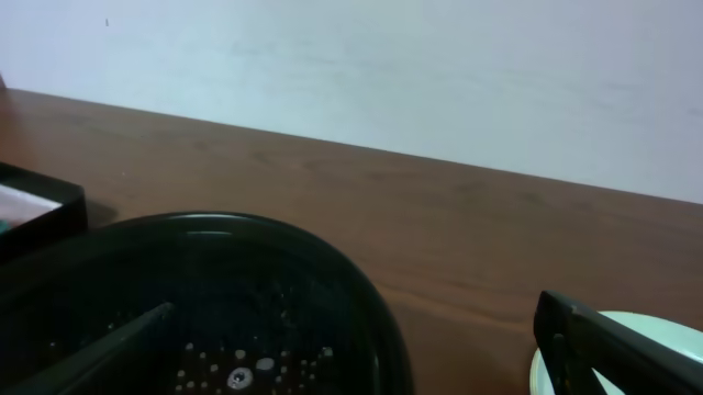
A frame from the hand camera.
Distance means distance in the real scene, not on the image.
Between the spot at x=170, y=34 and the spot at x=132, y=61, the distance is 4.5in.
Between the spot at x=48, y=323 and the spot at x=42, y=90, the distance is 29.8in.
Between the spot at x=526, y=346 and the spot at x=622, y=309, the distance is 4.6in.
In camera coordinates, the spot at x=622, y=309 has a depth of 12.9in.
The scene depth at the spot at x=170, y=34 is 24.7in.
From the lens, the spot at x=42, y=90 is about 31.0in away.
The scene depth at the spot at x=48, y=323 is 10.9in.
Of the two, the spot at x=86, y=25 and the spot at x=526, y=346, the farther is the spot at x=86, y=25.
